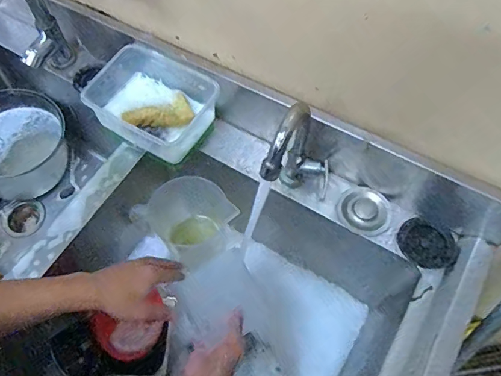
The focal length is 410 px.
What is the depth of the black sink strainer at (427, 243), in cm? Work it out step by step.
Endpoints: (398, 231), (456, 259)
Physical size ≈ 10.0 cm
Size in pixels = √((456 − 398)² + (259 − 231)²) = 64 px
Distance from the camera = focal length × physical size ÷ size in pixels = 410 × 10.0 ÷ 64 = 64.1 cm
